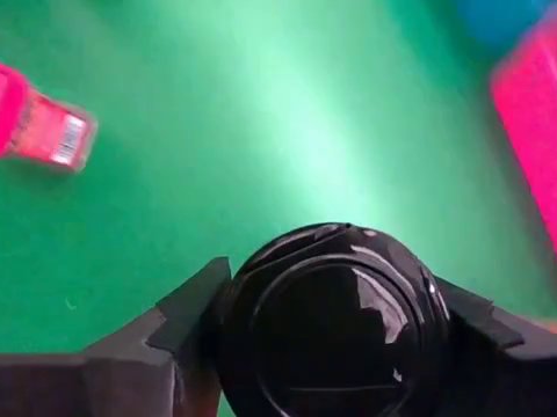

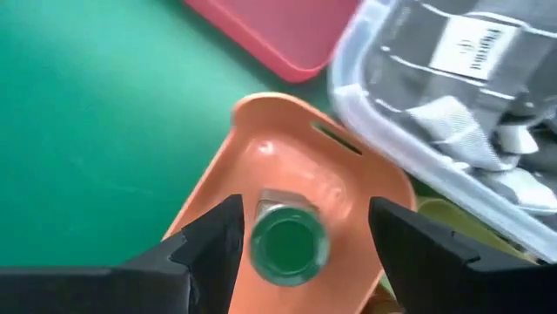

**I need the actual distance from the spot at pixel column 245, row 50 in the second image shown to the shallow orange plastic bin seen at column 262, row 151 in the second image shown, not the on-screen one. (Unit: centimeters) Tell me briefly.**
9.8 cm or so.

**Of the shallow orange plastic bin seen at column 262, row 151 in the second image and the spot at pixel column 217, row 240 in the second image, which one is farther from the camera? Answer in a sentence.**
The shallow orange plastic bin seen at column 262, row 151 in the second image is the more distant one.

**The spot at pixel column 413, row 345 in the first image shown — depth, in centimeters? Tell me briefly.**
About 6.9 cm from the camera.

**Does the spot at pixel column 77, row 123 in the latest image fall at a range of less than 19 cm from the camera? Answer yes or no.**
no

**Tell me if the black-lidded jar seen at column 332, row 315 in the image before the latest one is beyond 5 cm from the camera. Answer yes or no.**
yes

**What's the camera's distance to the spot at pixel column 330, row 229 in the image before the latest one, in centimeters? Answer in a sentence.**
I'd say 7.6 cm.

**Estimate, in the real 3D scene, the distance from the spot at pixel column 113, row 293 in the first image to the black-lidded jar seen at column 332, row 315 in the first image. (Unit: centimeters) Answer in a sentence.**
The distance is about 23.6 cm.

